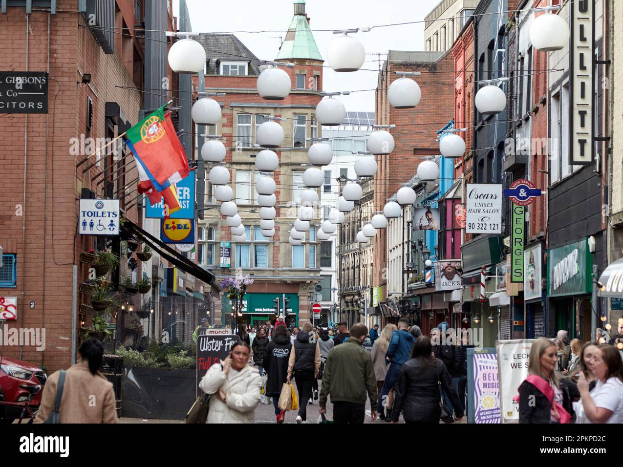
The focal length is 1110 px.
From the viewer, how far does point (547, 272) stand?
29.5 meters

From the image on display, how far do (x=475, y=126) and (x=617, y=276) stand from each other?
22586 mm

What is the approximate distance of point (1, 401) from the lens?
51.4ft

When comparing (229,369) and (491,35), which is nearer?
(229,369)

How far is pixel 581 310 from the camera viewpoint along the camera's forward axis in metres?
26.2

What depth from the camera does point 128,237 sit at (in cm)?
2480

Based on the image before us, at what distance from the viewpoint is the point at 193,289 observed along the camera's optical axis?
55131mm

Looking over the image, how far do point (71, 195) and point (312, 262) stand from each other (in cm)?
5603

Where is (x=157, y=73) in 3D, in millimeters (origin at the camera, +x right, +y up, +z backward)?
(-4505, 4669, -32411)

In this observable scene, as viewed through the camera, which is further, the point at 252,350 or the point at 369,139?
the point at 252,350

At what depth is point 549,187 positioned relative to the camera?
29.9 meters

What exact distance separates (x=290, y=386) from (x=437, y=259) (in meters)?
34.7

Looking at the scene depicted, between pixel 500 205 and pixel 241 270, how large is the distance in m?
42.0

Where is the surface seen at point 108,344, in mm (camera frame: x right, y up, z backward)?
(-3820, -2094, -20926)

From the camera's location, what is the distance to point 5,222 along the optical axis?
2094 centimetres

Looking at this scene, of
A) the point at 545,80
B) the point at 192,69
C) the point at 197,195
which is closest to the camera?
the point at 192,69

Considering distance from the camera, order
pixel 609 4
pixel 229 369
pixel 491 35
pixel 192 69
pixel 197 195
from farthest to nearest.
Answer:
pixel 197 195
pixel 491 35
pixel 609 4
pixel 192 69
pixel 229 369

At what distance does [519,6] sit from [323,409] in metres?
21.8

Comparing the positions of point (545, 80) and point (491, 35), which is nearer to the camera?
point (545, 80)

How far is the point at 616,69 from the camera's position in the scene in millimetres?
22712

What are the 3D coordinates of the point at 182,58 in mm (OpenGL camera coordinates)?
(-2258, 3078, -19518)

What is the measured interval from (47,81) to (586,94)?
11253 mm

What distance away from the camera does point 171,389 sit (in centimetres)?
1994
